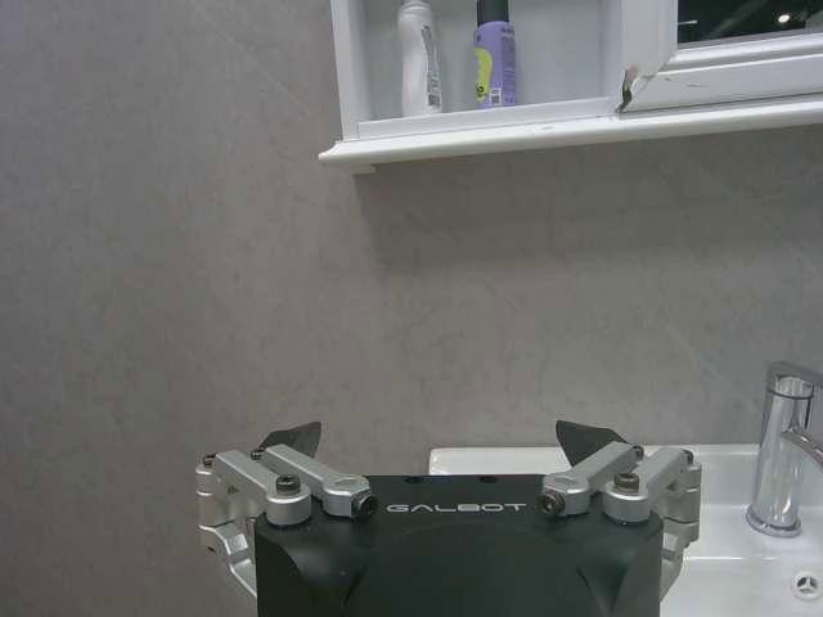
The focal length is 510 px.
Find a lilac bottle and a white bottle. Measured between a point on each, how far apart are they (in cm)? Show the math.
Lilac bottle: at (495, 86), depth ~ 51.0 cm
White bottle: at (416, 22), depth ~ 50.7 cm
Gap across the image ~ 10.3 cm
Depth gap = 51.0 - 50.7 = 0.3 cm
Distance = sqrt(gap across the image**2 + depth gap**2) = sqrt(10.3**2 + 0.3**2) = 10.3 cm
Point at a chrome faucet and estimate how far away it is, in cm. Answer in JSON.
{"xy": [792, 386], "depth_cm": 50.4}
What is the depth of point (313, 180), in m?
0.609
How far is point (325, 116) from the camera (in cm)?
59.4
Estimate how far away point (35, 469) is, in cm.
74.2
